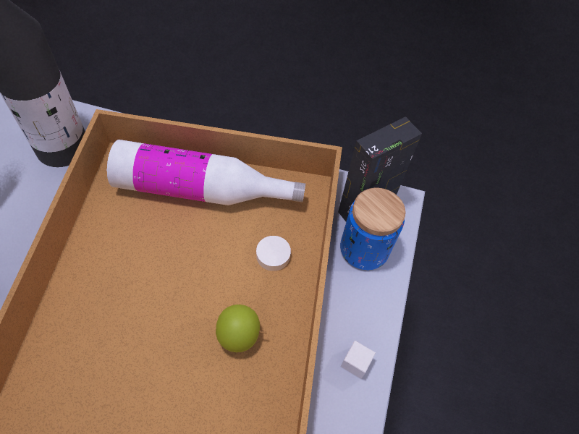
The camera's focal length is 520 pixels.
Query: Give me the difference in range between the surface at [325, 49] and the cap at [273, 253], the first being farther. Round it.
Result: I'd say 121 cm.
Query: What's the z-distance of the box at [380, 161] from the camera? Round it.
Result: It's 69 cm away.
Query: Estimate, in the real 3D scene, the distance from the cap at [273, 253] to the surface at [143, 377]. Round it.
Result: Somewhere around 25 cm.
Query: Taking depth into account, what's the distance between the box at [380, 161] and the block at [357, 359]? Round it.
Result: Best guess: 27 cm.
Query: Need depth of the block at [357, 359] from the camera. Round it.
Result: Roughly 68 cm from the viewpoint.
